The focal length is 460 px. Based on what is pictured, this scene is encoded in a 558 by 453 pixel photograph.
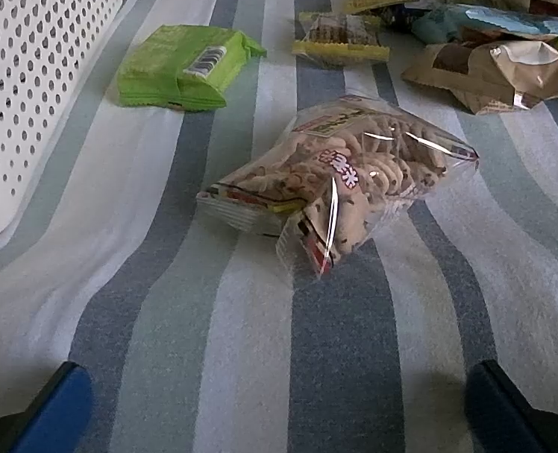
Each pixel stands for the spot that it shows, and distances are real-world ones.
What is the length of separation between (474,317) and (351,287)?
4.3 cm

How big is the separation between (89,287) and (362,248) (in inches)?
3.96

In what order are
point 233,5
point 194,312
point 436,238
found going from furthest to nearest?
point 233,5, point 436,238, point 194,312

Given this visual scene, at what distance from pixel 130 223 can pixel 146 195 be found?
0.020 m

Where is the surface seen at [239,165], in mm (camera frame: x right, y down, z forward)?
(-19, -30, 222)

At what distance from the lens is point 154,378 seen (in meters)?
0.130

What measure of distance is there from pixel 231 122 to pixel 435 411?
18.1cm

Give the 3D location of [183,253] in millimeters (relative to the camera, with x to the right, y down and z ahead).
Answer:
(-35, 10, 169)

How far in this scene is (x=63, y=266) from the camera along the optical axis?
0.168 meters

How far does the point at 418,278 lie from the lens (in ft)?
0.507

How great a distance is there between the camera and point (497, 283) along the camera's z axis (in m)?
0.150

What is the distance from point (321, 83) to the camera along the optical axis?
0.891 ft

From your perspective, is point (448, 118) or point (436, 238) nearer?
point (436, 238)

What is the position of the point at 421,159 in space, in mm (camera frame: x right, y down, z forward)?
(64, -30, 199)

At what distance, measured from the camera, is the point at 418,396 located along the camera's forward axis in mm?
123

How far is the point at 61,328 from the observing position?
0.141 m

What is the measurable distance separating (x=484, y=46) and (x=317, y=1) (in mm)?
174

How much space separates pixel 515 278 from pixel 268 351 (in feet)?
0.302

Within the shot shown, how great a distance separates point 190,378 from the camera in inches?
5.10

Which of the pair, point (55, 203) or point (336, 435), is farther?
point (55, 203)

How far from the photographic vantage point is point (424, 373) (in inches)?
5.04

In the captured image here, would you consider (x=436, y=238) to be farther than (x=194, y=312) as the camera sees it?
Yes

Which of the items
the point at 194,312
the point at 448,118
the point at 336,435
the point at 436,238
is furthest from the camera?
the point at 448,118
